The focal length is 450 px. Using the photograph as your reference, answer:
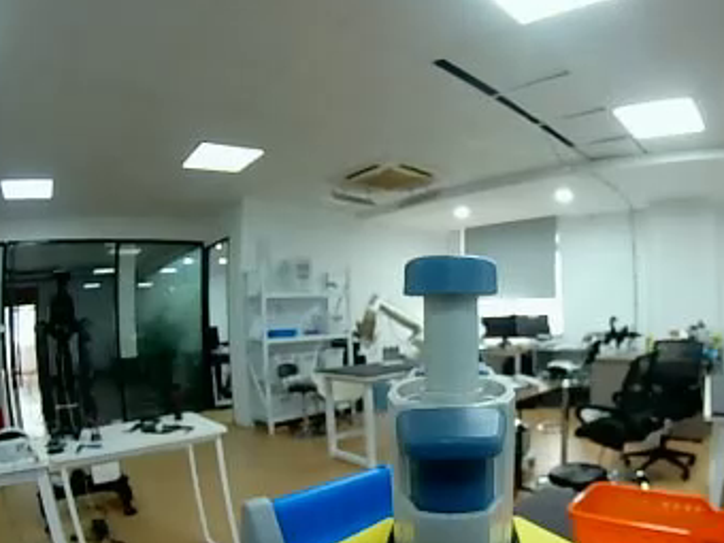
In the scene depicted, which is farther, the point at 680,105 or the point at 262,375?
the point at 262,375

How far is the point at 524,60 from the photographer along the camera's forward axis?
7.671 ft

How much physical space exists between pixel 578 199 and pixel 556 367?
300.8cm

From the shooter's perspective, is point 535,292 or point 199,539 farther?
point 535,292

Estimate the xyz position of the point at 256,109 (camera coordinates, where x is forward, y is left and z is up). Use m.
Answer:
(3.050, 0.781, 1.168)

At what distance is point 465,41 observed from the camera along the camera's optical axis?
2210mm

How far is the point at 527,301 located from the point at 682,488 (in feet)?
12.90

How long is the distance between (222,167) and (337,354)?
102.87 inches

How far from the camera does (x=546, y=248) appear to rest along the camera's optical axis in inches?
226.77

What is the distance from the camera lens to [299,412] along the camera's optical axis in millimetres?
4768

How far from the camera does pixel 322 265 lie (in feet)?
18.51

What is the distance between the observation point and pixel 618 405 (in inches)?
92.52

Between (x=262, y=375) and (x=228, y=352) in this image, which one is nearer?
(x=262, y=375)

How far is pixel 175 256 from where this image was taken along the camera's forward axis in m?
5.92

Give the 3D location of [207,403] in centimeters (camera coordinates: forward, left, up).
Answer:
(589.3, 221.3, -173.5)

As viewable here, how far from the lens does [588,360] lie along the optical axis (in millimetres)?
2561

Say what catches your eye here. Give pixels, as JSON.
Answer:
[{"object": "pipette", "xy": [452, 524]}]

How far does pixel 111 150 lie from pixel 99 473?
254.9cm
